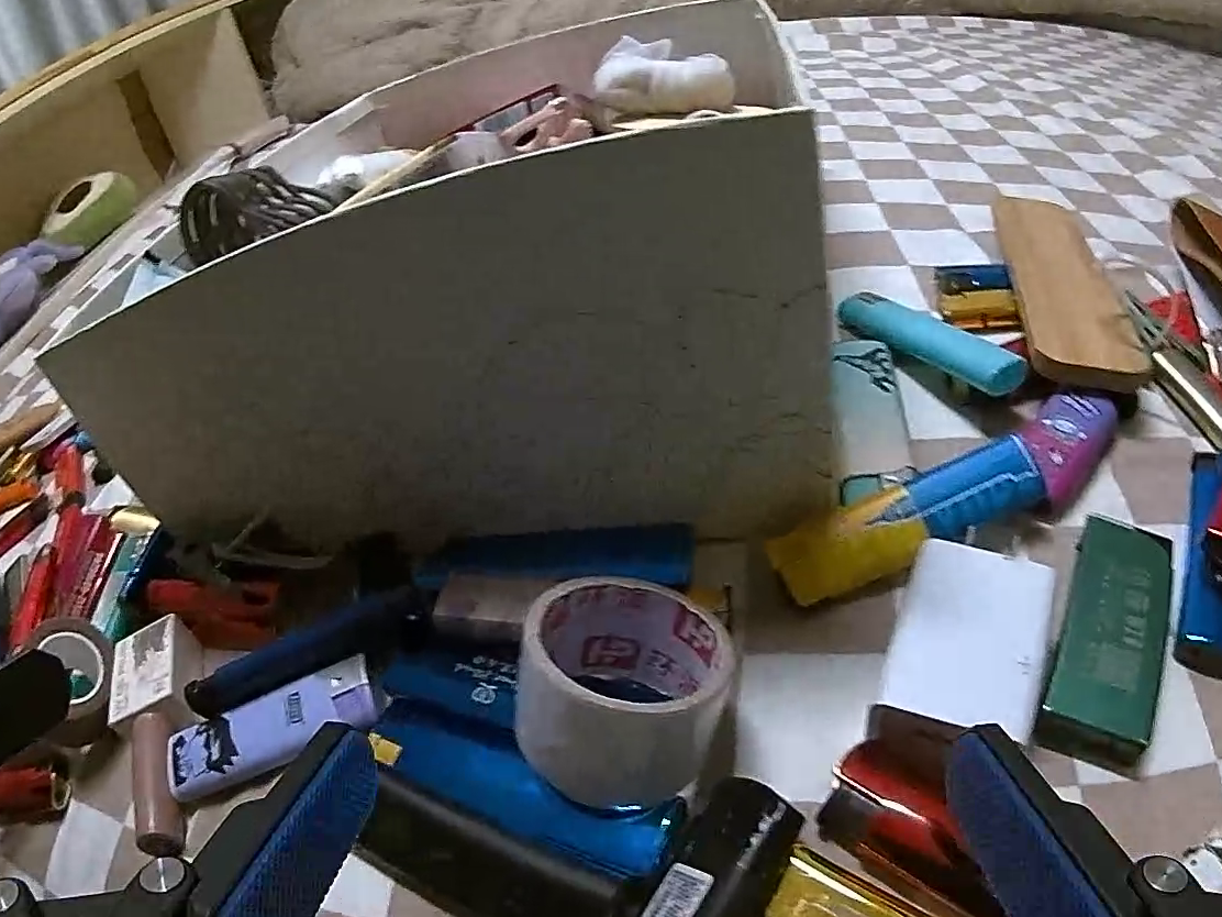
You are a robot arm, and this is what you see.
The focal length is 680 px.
[INFO] the grey tape roll @ 624,669 real width: 4 cm
